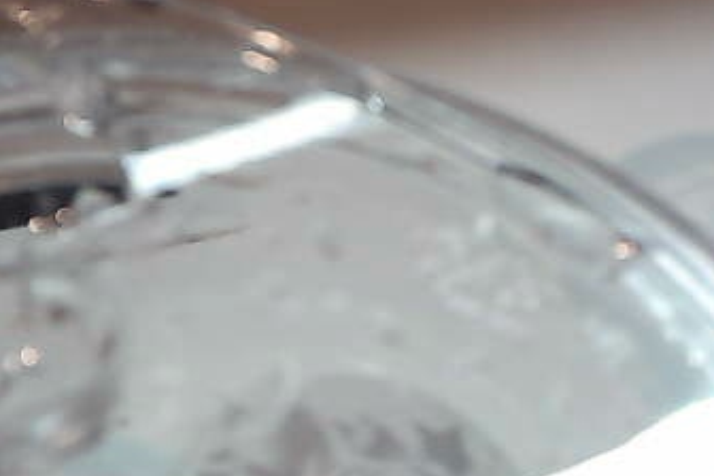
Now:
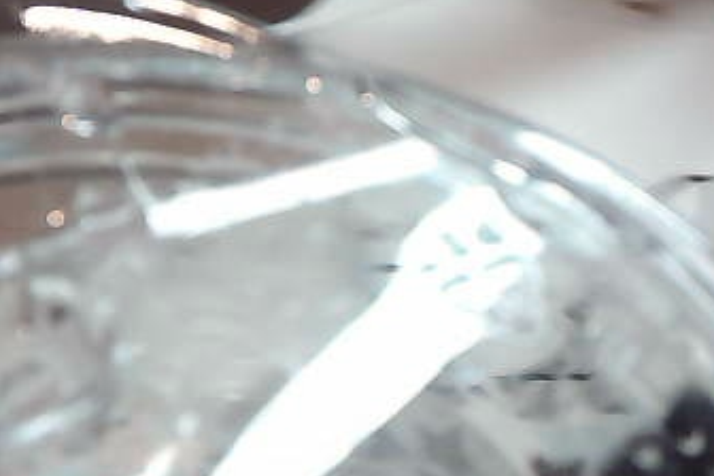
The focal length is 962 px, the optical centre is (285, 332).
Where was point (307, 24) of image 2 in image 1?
out of view
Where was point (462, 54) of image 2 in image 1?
out of view
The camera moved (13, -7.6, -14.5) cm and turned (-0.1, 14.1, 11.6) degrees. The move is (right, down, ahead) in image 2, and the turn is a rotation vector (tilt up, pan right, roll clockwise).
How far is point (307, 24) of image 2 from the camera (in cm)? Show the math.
In image 1: out of view, so can't triangulate
Depth by eye ≈ 63.7 cm
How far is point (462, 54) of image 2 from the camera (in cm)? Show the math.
In image 1: out of view, so can't triangulate
Depth by eye ≈ 64.7 cm
